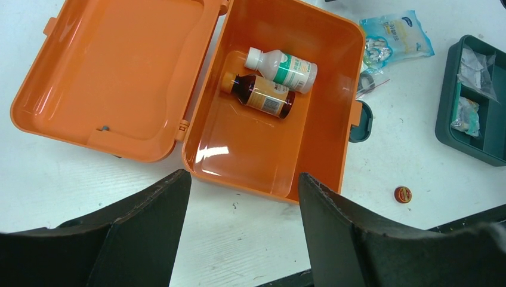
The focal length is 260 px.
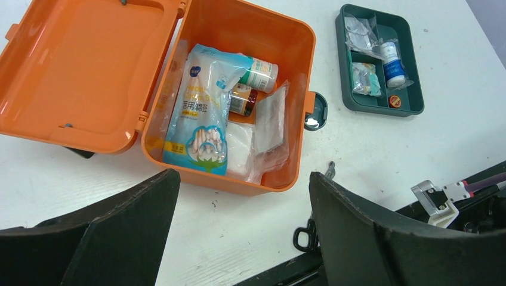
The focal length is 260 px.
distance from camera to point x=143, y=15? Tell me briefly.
From the lens, point x=143, y=15 is about 11.5 in away.
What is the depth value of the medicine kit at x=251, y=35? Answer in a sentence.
Seen from the camera, the medicine kit at x=251, y=35 lies at a depth of 14.1 in.
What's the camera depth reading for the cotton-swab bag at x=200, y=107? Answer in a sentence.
The range from the camera to the cotton-swab bag at x=200, y=107 is 13.2 in.
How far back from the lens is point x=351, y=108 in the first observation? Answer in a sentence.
The camera's distance to point x=351, y=108 in the first observation comes out to 10.7 in.
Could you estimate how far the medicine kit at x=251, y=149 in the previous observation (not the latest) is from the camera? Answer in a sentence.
The z-distance from the camera to the medicine kit at x=251, y=149 in the previous observation (not the latest) is 14.4 in.
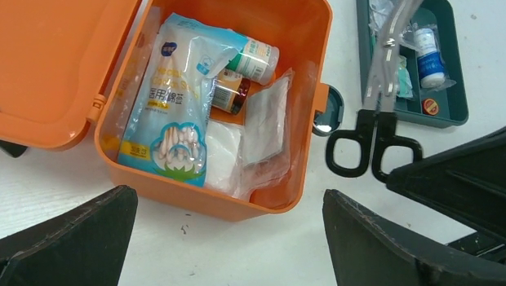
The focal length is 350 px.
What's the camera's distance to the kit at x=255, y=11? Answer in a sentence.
Seen from the camera, the kit at x=255, y=11 lies at a depth of 14.9 in.
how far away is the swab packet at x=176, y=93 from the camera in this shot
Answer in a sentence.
The estimated depth of the swab packet at x=176, y=93 from the camera is 13.3 in.
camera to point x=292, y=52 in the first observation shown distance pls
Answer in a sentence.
Relative to the camera, point x=292, y=52 in the first observation shown sits at a depth of 14.5 in.
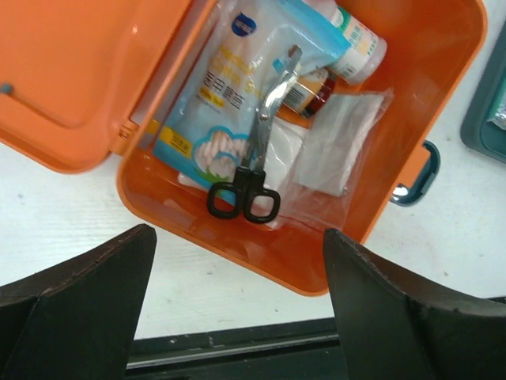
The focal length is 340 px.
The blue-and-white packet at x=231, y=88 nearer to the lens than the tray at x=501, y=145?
yes
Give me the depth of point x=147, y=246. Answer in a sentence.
Seen from the camera, point x=147, y=246 lies at a depth of 5.6 in.
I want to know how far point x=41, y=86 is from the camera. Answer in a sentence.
In this image, the depth of point x=41, y=86 is roughly 8.0 in.
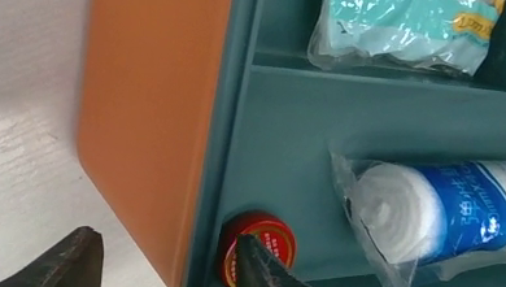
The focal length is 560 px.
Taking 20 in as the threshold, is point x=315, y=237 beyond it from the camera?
no
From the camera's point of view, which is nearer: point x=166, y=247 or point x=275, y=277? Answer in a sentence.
Of point x=166, y=247 and point x=275, y=277, the shallower in depth is point x=275, y=277.
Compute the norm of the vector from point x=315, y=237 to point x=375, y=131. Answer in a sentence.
The actual distance between point x=315, y=237 and point x=375, y=131 is close to 1.6 in.
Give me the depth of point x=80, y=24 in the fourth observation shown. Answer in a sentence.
Measured from the camera, point x=80, y=24 in the fourth observation shown is 7.9 in away.
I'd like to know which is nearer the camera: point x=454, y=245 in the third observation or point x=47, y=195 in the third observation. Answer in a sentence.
Weighing point x=454, y=245 in the third observation against point x=47, y=195 in the third observation for camera distance, the nearer is point x=47, y=195 in the third observation.
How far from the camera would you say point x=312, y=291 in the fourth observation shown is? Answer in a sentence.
The distance from the camera to point x=312, y=291 in the fourth observation shown is 8.8 in.
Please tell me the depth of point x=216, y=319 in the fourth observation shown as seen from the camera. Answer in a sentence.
The camera's distance to point x=216, y=319 in the fourth observation shown comes out to 13.7 in.
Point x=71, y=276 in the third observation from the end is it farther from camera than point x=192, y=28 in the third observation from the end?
no
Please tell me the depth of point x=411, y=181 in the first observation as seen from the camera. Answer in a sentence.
The distance between the lens and point x=411, y=181 in the first observation is 16.4 in.
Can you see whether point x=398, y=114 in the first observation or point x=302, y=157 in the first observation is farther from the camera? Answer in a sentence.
Comparing point x=302, y=157 in the first observation and point x=398, y=114 in the first observation, the more distant object is point x=398, y=114 in the first observation.
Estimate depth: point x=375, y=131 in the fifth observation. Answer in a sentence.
The camera's distance to point x=375, y=131 in the fifth observation comes out to 7.6 in.
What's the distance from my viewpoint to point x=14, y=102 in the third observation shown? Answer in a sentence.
Point x=14, y=102 in the third observation shown lies at roughly 10.2 in from the camera.
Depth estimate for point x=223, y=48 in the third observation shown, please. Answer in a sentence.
The depth at point x=223, y=48 in the third observation shown is 13.5 in.
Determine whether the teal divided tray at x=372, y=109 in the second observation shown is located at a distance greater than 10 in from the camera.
yes
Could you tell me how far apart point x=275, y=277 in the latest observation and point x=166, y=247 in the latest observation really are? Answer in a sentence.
Measured point to point, point x=275, y=277 in the latest observation and point x=166, y=247 in the latest observation are 1.8 in apart.
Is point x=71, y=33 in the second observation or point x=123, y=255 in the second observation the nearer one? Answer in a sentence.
Between point x=71, y=33 in the second observation and point x=123, y=255 in the second observation, the one that comes first in depth is point x=123, y=255 in the second observation.
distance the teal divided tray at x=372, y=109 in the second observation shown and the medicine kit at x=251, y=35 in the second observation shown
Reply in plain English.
Straight-line distance, the teal divided tray at x=372, y=109 in the second observation shown to the medicine kit at x=251, y=35 in the second observation shown: 9.6 in.
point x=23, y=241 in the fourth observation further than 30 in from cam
no
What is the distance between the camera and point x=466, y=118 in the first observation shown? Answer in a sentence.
Relative to the camera, point x=466, y=118 in the first observation shown sits at a depth of 17.5 in.
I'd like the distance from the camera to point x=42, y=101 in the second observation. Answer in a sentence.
The depth at point x=42, y=101 in the second observation is 10.6 in.
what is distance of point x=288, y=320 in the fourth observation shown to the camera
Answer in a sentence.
The estimated depth of point x=288, y=320 in the fourth observation shown from the camera is 14.4 in.
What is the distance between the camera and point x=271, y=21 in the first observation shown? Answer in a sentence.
As far as I can tell, point x=271, y=21 in the first observation shown is 12.7 in from the camera.
